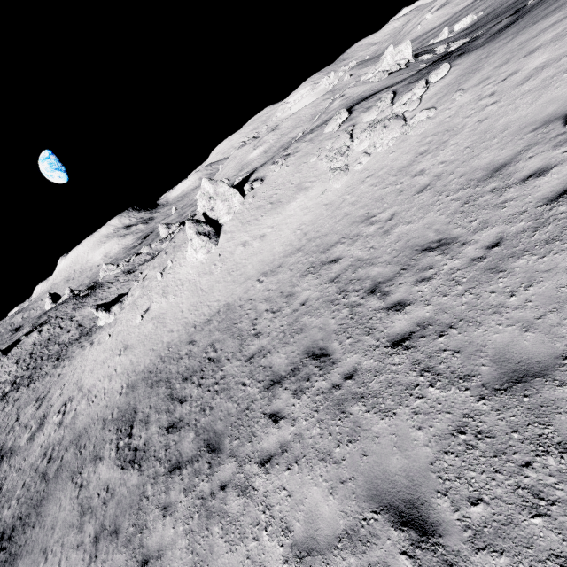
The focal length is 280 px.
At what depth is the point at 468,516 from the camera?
3467mm

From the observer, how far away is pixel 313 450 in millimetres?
5855

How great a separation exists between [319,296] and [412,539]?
685 centimetres

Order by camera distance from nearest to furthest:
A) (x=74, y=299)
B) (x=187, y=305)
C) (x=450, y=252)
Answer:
(x=450, y=252)
(x=187, y=305)
(x=74, y=299)

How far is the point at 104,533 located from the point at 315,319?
30.7ft

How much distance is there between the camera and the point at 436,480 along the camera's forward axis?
13.0 feet

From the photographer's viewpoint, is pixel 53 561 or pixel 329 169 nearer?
pixel 53 561

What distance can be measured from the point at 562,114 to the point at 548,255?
180 inches

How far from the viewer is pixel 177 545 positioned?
6.73m

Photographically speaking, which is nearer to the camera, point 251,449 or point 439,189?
point 251,449

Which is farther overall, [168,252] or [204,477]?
[168,252]

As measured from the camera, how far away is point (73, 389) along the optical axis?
21469 millimetres

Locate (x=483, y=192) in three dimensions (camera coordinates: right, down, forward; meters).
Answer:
(5.10, -2.32, 7.23)

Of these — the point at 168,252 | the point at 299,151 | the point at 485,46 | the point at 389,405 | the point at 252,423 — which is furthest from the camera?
the point at 168,252

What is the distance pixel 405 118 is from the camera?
14.1 meters

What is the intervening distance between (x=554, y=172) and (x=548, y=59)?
554 cm

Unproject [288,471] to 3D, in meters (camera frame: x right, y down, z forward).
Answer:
(0.10, 3.95, 5.95)

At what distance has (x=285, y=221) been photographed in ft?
54.5

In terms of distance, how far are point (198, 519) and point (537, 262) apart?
358 inches

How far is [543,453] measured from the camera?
3.36 meters

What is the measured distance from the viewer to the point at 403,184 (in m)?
10.4

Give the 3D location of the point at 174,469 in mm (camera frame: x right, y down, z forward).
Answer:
(-3416, 5795, 8852)

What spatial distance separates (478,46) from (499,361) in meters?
16.4
